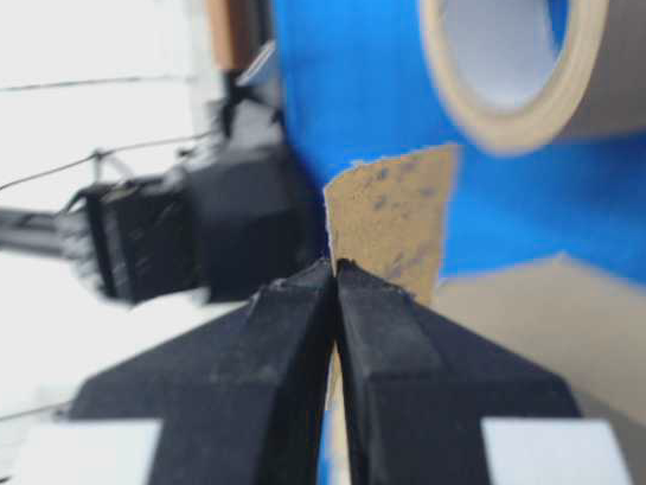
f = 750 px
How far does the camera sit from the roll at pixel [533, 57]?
approx. 251 millimetres

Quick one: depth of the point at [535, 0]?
approx. 253 millimetres

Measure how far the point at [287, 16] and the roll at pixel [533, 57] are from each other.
approx. 311 millimetres

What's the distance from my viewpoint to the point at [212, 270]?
approx. 522 millimetres

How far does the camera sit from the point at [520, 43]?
approx. 252 millimetres

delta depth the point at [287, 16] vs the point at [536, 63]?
approx. 280 millimetres

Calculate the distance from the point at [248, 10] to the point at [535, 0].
approx. 397 millimetres

